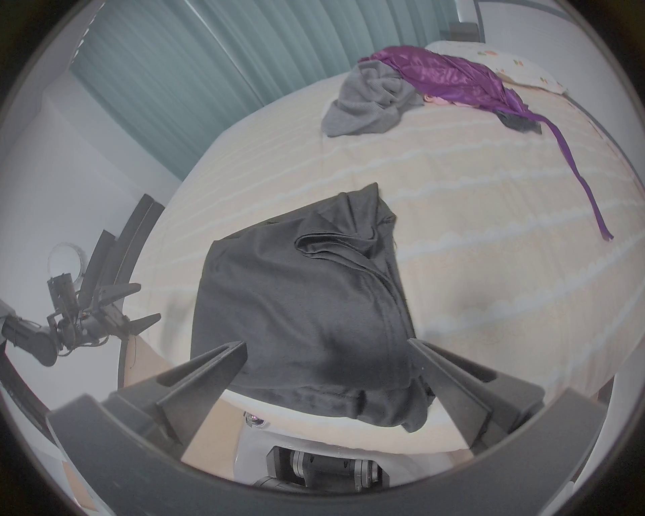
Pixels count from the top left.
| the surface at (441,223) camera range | 0.162 meters |
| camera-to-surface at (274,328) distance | 0.171 meters |
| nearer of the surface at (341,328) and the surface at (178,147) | the surface at (341,328) |
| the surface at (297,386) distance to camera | 0.137 meters |
